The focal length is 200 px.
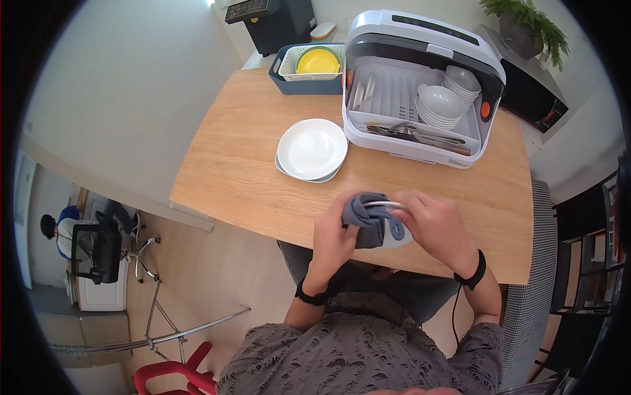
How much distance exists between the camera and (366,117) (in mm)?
450

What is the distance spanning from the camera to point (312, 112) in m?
0.57

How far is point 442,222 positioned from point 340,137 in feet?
1.11

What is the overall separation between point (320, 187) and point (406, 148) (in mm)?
228

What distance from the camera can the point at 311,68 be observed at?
53.4cm

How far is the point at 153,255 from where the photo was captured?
1441 mm

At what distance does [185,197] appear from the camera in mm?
557

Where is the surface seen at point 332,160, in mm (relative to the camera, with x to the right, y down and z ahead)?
(23, -99, 483)

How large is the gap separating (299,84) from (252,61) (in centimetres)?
59.6

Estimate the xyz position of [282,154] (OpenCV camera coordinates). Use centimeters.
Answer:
(-10.4, -11.9, 50.2)

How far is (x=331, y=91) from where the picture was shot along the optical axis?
0.53 m

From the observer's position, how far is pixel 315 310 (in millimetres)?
354

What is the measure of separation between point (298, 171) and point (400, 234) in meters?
0.31

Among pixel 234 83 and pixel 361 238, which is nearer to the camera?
pixel 361 238

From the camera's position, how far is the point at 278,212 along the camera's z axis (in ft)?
1.59

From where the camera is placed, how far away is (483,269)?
237 mm

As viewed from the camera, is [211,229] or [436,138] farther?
[211,229]

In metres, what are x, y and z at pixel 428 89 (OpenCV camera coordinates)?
(0.263, -0.277, 0.395)

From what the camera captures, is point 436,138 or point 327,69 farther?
point 327,69

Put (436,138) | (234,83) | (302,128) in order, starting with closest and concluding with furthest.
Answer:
(436,138), (302,128), (234,83)

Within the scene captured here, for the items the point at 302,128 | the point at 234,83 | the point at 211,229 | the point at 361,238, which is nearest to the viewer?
the point at 361,238

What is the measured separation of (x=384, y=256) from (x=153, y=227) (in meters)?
2.28

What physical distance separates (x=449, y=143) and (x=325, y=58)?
432 mm
